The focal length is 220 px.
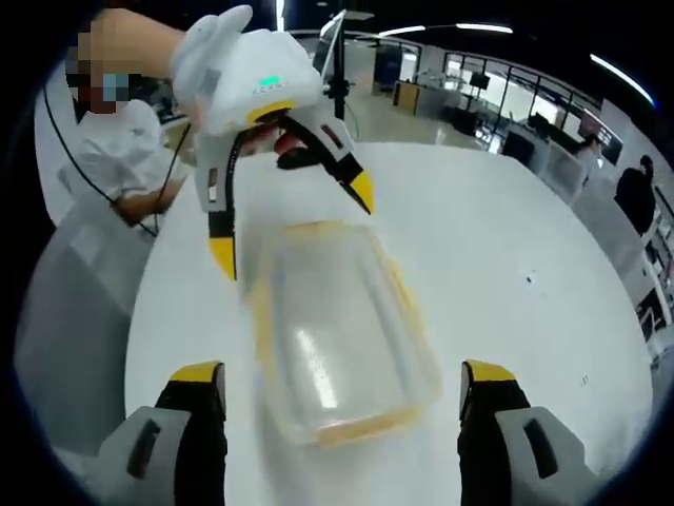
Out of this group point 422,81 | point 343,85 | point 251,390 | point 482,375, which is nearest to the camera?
point 482,375

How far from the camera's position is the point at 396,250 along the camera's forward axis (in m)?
0.291

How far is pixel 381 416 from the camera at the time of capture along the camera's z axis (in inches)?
6.35

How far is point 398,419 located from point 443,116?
4.753m

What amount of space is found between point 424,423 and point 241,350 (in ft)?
0.631

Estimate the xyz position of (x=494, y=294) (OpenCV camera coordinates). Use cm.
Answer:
(20.8, 4.8, 24.7)

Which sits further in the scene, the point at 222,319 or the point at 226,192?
the point at 222,319

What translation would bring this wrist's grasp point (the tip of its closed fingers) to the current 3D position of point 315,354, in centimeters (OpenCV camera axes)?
(-3.5, 3.6, 7.3)

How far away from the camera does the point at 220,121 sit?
0.087 metres

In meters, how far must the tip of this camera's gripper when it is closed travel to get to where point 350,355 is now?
0.082

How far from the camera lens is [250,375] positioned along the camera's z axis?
18.1 centimetres

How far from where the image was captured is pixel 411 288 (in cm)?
25.3

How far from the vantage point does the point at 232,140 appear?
0.130 meters

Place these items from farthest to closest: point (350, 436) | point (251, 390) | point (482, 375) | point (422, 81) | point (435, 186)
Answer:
1. point (422, 81)
2. point (435, 186)
3. point (251, 390)
4. point (350, 436)
5. point (482, 375)

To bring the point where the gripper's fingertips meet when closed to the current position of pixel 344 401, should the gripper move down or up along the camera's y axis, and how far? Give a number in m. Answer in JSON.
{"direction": "down", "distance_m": 0.072}

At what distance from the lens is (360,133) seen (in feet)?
8.312

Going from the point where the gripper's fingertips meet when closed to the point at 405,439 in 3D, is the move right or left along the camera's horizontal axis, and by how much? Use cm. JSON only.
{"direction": "right", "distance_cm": 4.7}

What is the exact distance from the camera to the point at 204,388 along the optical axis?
0.224 ft

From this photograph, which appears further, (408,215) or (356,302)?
(408,215)

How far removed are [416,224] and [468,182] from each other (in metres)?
0.249

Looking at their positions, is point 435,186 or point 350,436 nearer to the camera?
point 350,436

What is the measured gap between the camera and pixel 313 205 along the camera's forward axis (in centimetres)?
35.0

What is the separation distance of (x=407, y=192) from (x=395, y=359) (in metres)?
0.301

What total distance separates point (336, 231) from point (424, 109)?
14.398 ft

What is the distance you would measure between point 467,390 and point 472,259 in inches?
10.07

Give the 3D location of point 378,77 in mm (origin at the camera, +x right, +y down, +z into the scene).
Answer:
(858, -4092, 3728)

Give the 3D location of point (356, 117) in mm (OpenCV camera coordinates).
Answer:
(253, -2236, 3003)
